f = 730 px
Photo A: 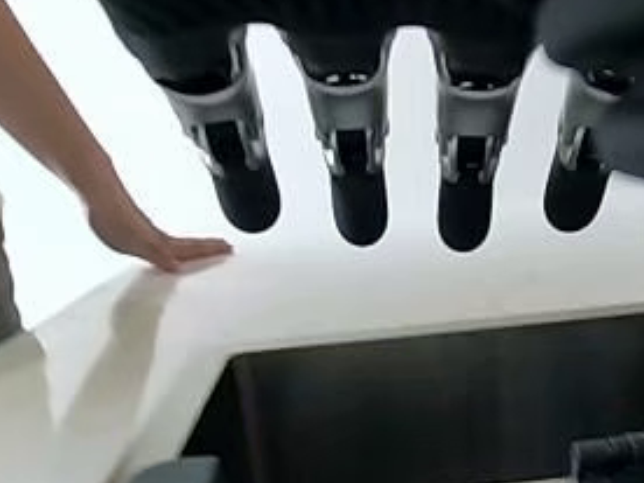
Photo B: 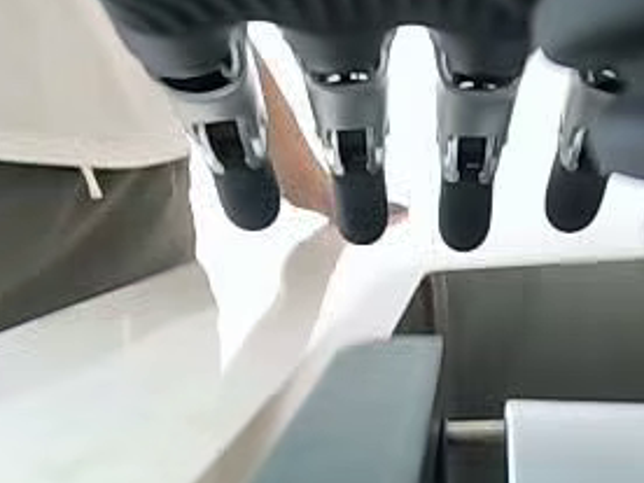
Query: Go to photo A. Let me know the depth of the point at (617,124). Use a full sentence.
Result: The camera is separated from the point at (617,124) by 0.065 meters.
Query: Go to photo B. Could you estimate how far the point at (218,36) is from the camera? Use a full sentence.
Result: The z-distance from the camera to the point at (218,36) is 0.109 meters.
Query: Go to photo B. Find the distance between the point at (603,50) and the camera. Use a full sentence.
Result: The image puts the point at (603,50) at a depth of 0.062 meters.
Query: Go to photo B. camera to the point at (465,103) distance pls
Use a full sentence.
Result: The point at (465,103) sits 0.157 meters from the camera.
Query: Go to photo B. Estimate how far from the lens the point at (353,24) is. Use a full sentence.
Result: In camera coordinates, the point at (353,24) has a depth of 0.097 meters.
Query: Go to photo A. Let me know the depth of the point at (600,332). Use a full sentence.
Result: Seen from the camera, the point at (600,332) lies at a depth of 0.422 meters.
